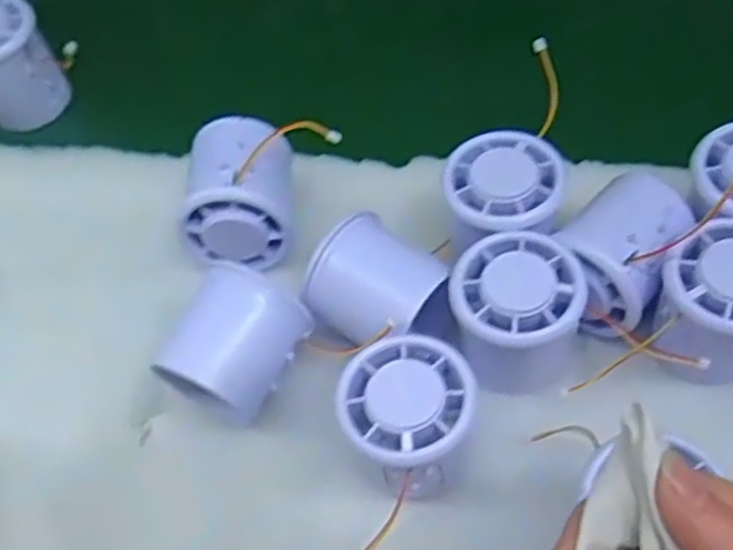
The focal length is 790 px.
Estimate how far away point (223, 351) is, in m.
0.337
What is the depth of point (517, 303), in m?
0.329
